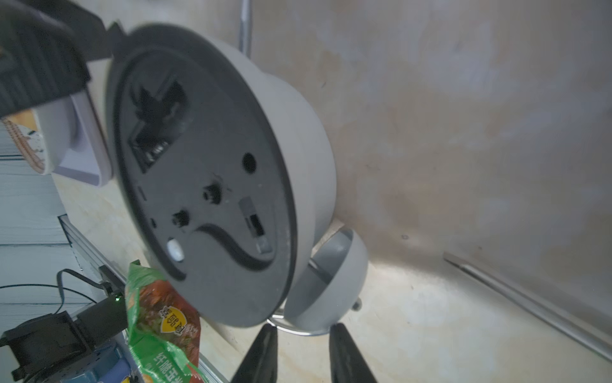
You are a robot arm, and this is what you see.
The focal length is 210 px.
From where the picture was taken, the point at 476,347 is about 10 centimetres away.
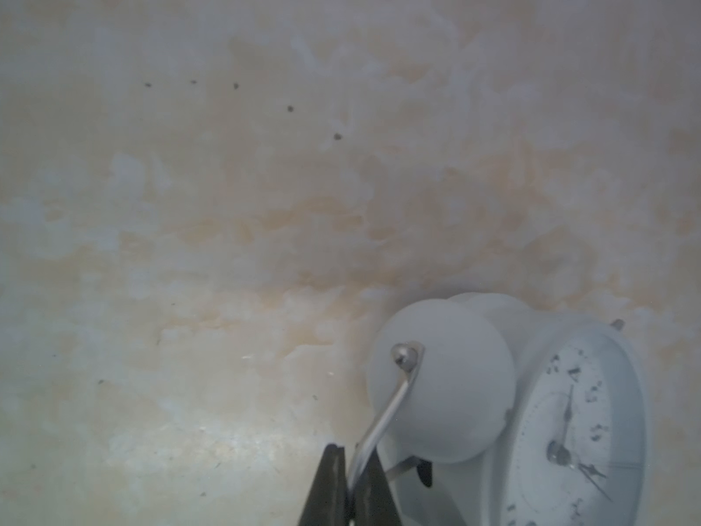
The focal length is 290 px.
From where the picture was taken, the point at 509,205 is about 17 centimetres away.
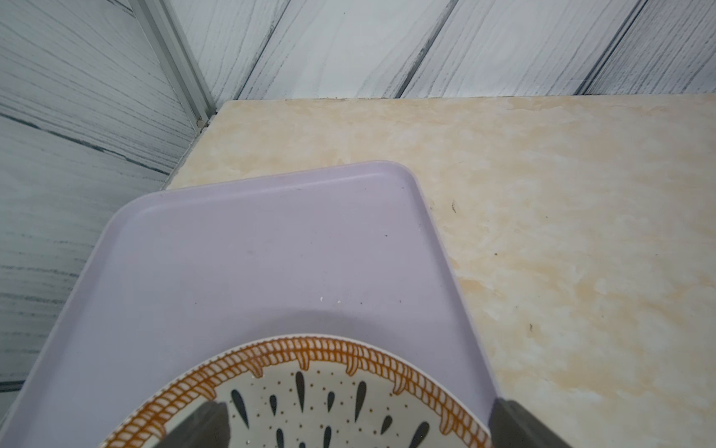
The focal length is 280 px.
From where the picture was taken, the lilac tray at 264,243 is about 22 centimetres away.
